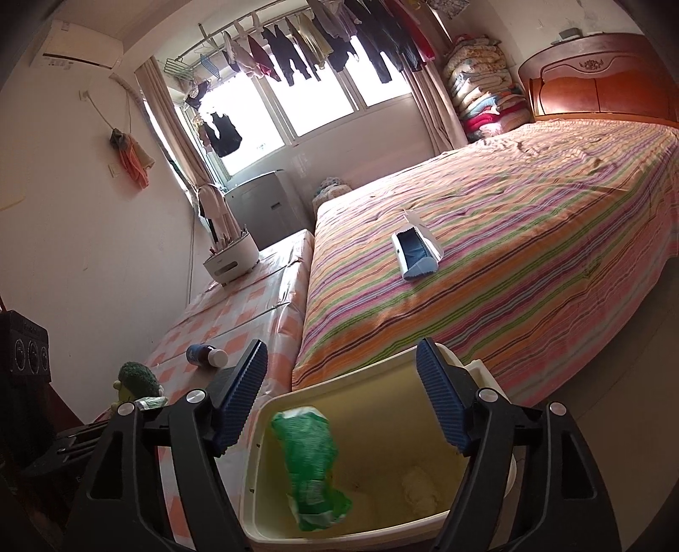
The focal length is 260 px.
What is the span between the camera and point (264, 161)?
250.4cm

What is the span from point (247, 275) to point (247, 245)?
112mm

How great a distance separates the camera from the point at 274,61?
67.30 inches

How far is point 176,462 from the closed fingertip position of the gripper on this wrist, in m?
0.096

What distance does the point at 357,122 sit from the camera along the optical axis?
237.2 centimetres

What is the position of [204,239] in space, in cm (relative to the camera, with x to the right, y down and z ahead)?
(-93.9, -27.4, 160.6)

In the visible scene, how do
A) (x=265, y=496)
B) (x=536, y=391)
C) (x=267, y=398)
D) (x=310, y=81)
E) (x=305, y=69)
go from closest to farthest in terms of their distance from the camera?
1. (x=265, y=496)
2. (x=267, y=398)
3. (x=536, y=391)
4. (x=305, y=69)
5. (x=310, y=81)

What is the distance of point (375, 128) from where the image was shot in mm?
2394

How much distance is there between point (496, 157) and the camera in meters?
0.803

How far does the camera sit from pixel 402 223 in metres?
0.568

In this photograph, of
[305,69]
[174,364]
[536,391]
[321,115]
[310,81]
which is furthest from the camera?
[321,115]

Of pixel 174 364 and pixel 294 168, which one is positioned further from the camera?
pixel 294 168

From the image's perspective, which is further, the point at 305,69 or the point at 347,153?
the point at 347,153

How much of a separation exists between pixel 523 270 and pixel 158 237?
1508 millimetres

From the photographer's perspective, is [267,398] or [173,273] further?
[173,273]

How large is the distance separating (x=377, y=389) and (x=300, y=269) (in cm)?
48.3

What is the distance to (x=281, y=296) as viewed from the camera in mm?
553

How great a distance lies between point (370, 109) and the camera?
231.5cm

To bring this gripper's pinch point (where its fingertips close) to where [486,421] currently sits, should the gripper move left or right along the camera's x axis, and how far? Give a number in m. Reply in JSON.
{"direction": "right", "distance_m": 0.042}

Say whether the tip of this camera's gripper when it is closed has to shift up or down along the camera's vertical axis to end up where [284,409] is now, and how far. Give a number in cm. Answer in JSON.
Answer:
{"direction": "down", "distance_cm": 10.5}

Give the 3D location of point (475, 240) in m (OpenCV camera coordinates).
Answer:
(0.206, -0.059, 0.359)

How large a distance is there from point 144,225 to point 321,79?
220.6 centimetres

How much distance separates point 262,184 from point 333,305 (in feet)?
6.501

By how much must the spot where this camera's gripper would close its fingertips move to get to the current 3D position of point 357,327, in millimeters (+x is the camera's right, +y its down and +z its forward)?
(21, 25, 204)

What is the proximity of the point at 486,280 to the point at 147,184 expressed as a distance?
1.576 metres

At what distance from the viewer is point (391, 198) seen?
0.838 metres

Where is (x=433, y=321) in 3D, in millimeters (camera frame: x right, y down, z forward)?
(114, 51, 303)
